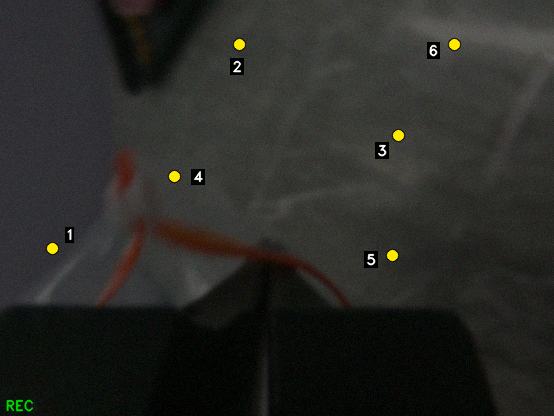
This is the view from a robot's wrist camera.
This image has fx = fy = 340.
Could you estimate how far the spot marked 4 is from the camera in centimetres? 38.3 centimeters
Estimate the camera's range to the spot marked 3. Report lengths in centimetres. 17.3 centimeters
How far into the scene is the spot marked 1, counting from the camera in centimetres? 58.7 centimeters
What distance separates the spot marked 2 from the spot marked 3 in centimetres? 14.6 centimeters
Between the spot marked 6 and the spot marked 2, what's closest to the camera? the spot marked 6
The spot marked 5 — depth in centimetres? 19.2 centimeters
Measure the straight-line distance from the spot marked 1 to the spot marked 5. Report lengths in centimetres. 61.2 centimeters
